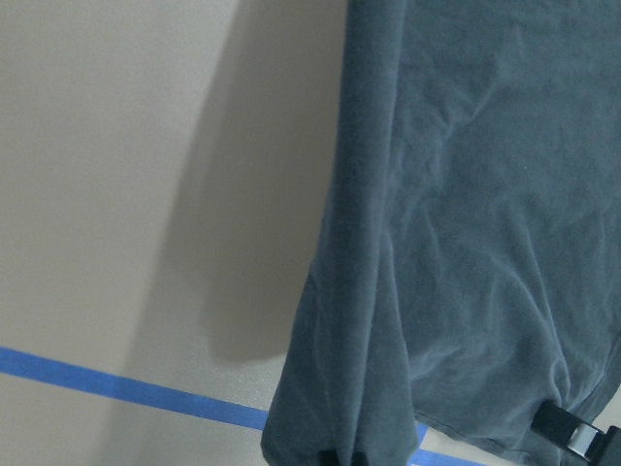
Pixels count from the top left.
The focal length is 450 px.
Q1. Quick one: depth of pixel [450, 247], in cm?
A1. 24.5 centimetres from the camera.

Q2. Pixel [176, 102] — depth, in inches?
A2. 7.2 inches from the camera.

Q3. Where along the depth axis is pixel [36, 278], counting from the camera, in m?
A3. Approximately 0.174 metres.

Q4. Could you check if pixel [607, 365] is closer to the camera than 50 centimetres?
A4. Yes.

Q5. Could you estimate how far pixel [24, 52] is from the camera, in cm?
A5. That's 16.1 centimetres.

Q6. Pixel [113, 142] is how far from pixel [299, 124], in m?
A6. It's about 0.079 metres.

